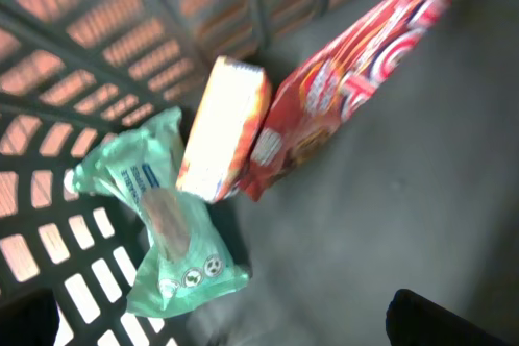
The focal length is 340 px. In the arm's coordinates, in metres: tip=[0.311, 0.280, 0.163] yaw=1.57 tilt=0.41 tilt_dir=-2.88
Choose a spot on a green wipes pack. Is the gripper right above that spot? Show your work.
Green wipes pack: pixel (190, 274)
Spot straight below the gripper: (243, 223)
Gap right in the picture ~ -0.030 m
Gap up in the picture ~ -0.026 m
Picture right, in the arm's axes = (cos(yaw), sin(yaw)) = (cos(1.57), sin(1.57)) = (0.001, 1.000)
Picture up, in the arm's axes = (-sin(yaw), cos(yaw)) = (-1.000, 0.001)
Move = gap right * picture right + gap up * picture up = -0.030 * (0.001, 1.000) + (-0.026) * (-1.000, 0.001) = (0.026, -0.030) m
New position = tip + move = (0.311, 0.280) + (0.026, -0.030) = (0.337, 0.250) m
Length of the move = sqrt(0.026**2 + (-0.030)**2) = 0.040 m
Lined up (within 0.02 m)? 0.040 >= 0.02, so no
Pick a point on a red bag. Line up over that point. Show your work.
Red bag: pixel (330, 84)
Spot straight below the gripper: (243, 223)
Gap right in the picture ~ 0.050 m
Gap up in the picture ~ 0.085 m
Picture right, in the arm's axes = (cos(yaw), sin(yaw)) = (cos(1.57), sin(1.57)) = (0.001, 1.000)
Picture up, in the arm's axes = (-sin(yaw), cos(yaw)) = (-1.000, 0.001)
Move = gap right * picture right + gap up * picture up = 0.050 * (0.001, 1.000) + 0.085 * (-1.000, 0.001) = (-0.085, 0.050) m
New position = tip + move = (0.311, 0.280) + (-0.085, 0.050) = (0.226, 0.330) m
Length of the move = sqrt((-0.085)**2 + 0.050**2) = 0.099 m
Already lined up (within 0.02 m)? 0.099 >= 0.02, so no
